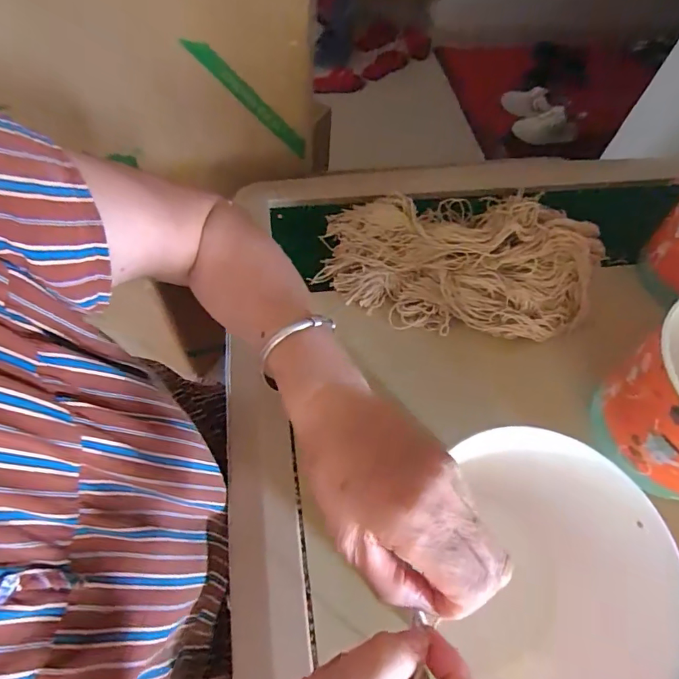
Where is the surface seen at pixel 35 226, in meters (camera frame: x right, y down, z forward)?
(-0.161, -0.060, 0.243)

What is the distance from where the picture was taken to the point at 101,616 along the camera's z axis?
28.2cm

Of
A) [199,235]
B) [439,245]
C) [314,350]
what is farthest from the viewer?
[439,245]

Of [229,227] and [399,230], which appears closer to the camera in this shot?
[229,227]

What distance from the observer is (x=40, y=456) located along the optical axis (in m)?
0.241

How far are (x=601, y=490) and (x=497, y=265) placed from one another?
26.2 centimetres

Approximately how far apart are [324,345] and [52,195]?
0.175m

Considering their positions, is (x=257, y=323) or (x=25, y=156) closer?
(x=25, y=156)

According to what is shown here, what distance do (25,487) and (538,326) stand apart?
455 mm

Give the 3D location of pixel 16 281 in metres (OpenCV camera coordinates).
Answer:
(-0.172, -0.031, 0.243)

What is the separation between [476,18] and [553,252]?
0.419 metres

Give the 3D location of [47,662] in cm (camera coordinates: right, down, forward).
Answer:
(-15.6, 17.2, 24.4)

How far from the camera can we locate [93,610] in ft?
0.914

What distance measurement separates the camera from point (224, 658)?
474 millimetres

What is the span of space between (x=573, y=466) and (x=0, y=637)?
34.4 centimetres

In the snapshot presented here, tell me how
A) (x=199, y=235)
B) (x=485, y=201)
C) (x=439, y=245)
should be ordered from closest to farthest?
(x=199, y=235), (x=439, y=245), (x=485, y=201)

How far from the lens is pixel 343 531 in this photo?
0.777 feet

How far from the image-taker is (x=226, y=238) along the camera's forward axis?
337 mm

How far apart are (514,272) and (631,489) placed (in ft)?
0.880

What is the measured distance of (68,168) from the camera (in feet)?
0.864

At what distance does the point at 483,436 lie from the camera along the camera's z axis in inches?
11.89

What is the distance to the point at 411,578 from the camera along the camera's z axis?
0.241 metres

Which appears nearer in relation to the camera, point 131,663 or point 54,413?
point 54,413
